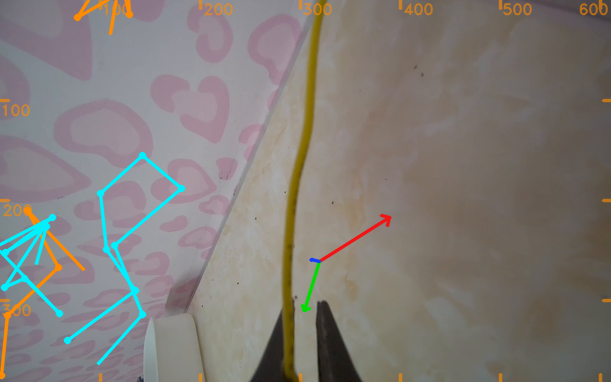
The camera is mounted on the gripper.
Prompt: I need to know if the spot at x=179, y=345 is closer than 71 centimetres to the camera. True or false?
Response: True

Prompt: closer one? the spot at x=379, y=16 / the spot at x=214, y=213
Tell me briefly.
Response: Pretty sure it's the spot at x=379, y=16.

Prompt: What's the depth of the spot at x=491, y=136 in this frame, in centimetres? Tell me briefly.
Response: That's 9.5 centimetres.

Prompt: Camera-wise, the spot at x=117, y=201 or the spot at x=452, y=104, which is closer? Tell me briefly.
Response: The spot at x=452, y=104 is closer.

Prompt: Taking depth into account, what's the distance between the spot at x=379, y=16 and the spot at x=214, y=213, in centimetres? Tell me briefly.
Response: Estimated: 31.6 centimetres.

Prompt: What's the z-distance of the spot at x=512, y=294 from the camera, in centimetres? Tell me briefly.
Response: The depth is 8.9 centimetres.

